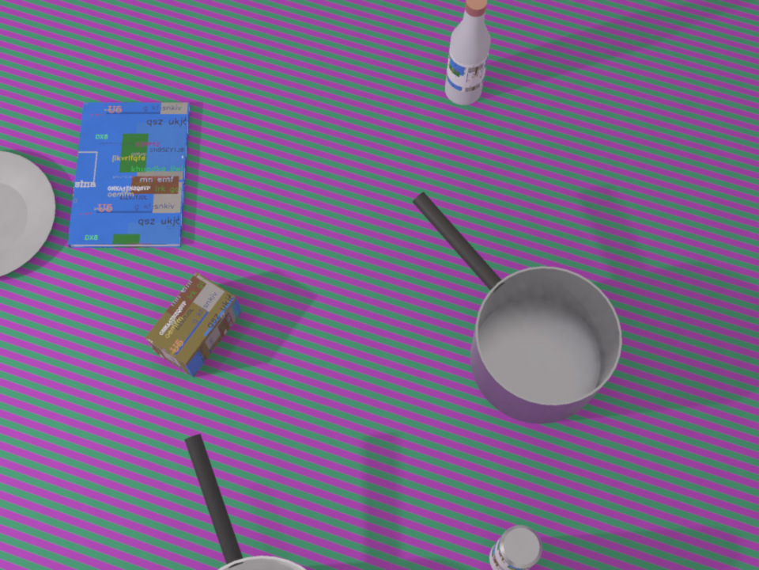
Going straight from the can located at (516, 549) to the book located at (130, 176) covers 0.82 m.
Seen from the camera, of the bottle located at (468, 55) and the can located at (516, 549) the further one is the bottle.
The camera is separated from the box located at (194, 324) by 1.47 m.
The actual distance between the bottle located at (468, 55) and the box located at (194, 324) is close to 0.57 m.
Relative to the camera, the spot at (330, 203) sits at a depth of 1.61 m.
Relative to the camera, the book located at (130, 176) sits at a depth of 1.61 m.
